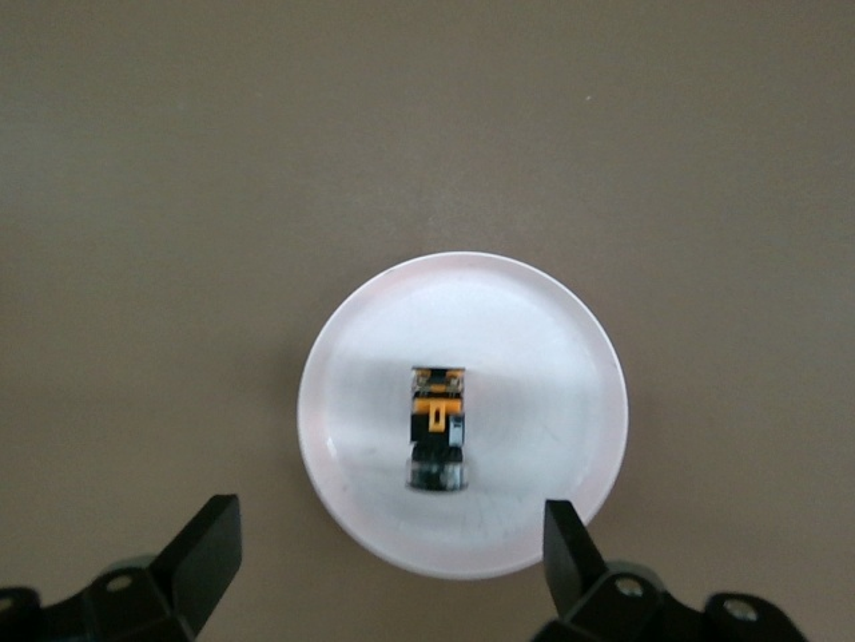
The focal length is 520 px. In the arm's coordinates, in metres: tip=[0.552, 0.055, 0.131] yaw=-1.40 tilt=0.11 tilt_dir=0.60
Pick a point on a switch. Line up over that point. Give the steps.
Switch: pixel (438, 430)
Going straight down, the gripper lands at: (418, 430)
Offset right in the picture ≈ 0.011 m
Offset up in the picture ≈ 0.000 m
Picture right, in the arm's axes = (cos(yaw), sin(yaw)) = (cos(-1.40), sin(-1.40)) = (0.170, -0.985)
Picture up, in the arm's axes = (-sin(yaw), cos(yaw)) = (0.985, 0.170)
Move = offset right * picture right + offset up * picture up = 0.011 * (0.170, -0.985) + 0.000 * (0.985, 0.170) = (0.002, -0.011) m
Goal = tip + move = (0.552, 0.055) + (0.002, -0.011) = (0.554, 0.044) m
Length of the move = sqrt(0.002^2 + (-0.011)^2) = 0.011 m
Already lined up (within 0.02 m)? 0.011 < 0.02, so yes
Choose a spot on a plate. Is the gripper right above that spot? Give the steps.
Plate: pixel (535, 347)
Going straight down, the gripper lands at: (418, 430)
Offset right in the picture ≈ 0.066 m
Offset up in the picture ≈ 0.043 m
Picture right, in the arm's axes = (cos(yaw), sin(yaw)) = (cos(-1.40), sin(-1.40)) = (0.170, -0.985)
Picture up, in the arm's axes = (-sin(yaw), cos(yaw)) = (0.985, 0.170)
Move = offset right * picture right + offset up * picture up = 0.066 * (0.170, -0.985) + 0.043 * (0.985, 0.170) = (0.054, -0.058) m
Goal = tip + move = (0.552, 0.055) + (0.054, -0.058) = (0.606, -0.003) m
Length of the move = sqrt(0.054^2 + (-0.058)^2) = 0.079 m
Lined up (within 0.02 m)? 0.079 >= 0.02, so no
